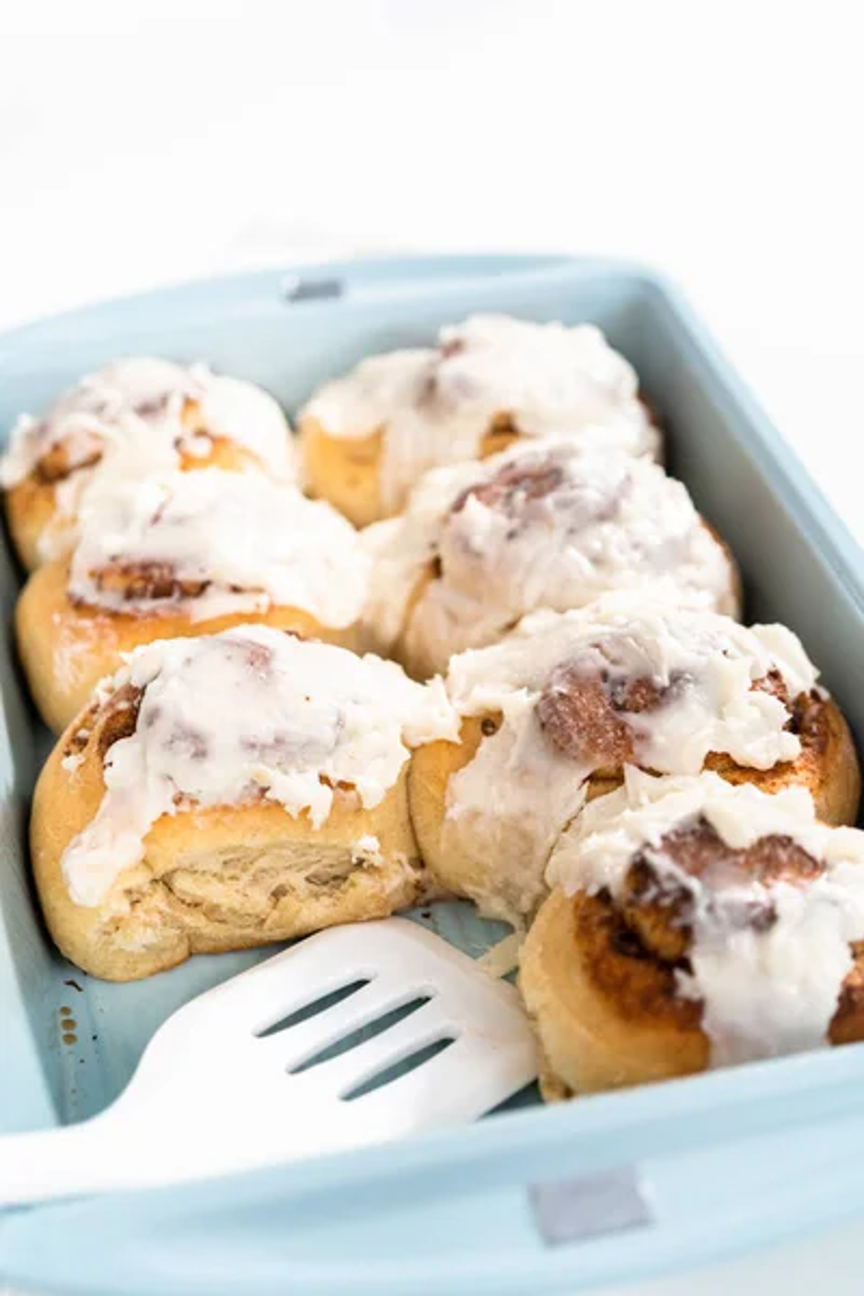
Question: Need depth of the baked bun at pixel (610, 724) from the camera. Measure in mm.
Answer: It's roughly 486 mm from the lens.

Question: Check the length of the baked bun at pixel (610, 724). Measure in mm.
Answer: Roughly 93 mm at its longest.

